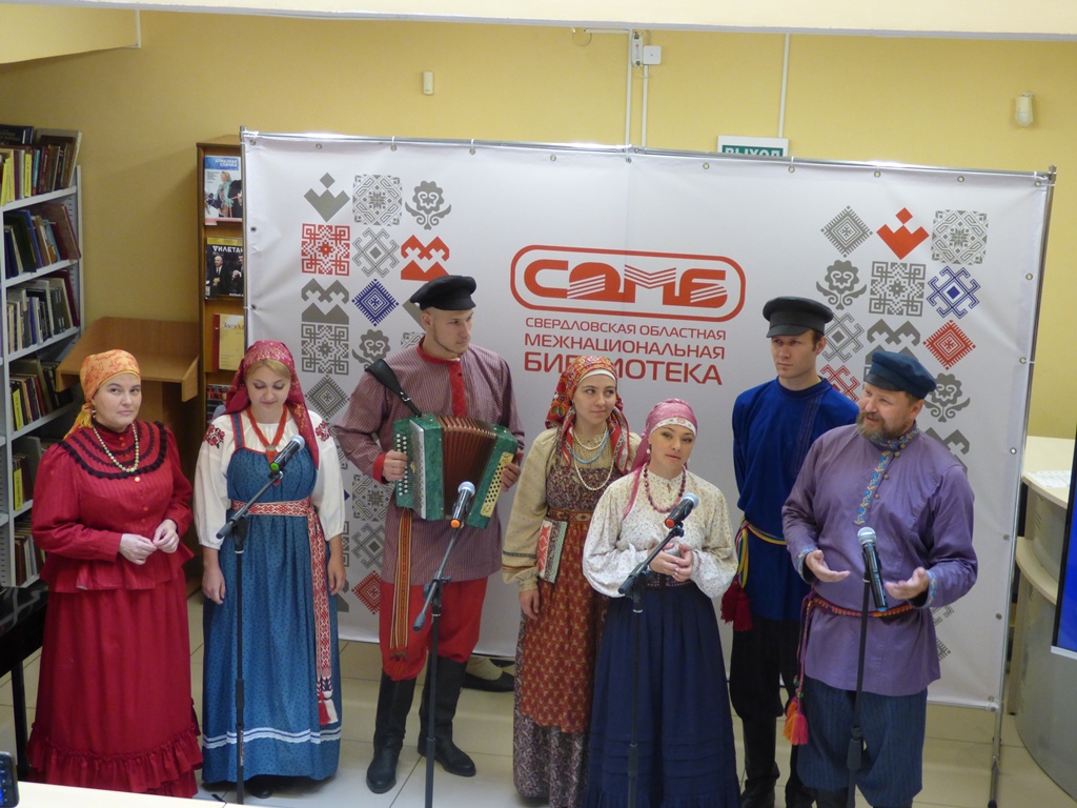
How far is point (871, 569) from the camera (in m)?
5.274
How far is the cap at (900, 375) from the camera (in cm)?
574.0
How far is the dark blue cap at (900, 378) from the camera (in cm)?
574.0
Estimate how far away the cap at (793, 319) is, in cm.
627.0
